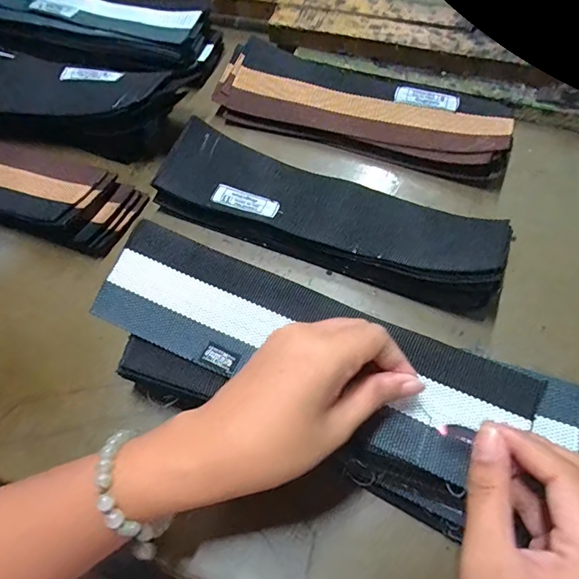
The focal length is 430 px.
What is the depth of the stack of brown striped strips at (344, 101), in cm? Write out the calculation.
Edges: (221, 74), (510, 151)
True size ≈ 30.5 cm
Size in pixels = √((510 − 221)² + (151 − 74)²) = 299 px
Depth = focal length × true size / size in pixels = 430 × 30.5 / 299 = 43.9 cm
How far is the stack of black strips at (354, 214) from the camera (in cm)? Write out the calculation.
Edges: (162, 162), (503, 274)
True size ≈ 31.0 cm
Size in pixels = √((503 − 162)² + (274 − 162)²) = 359 px
Depth = focal length × true size / size in pixels = 430 × 31.0 / 359 = 37.1 cm
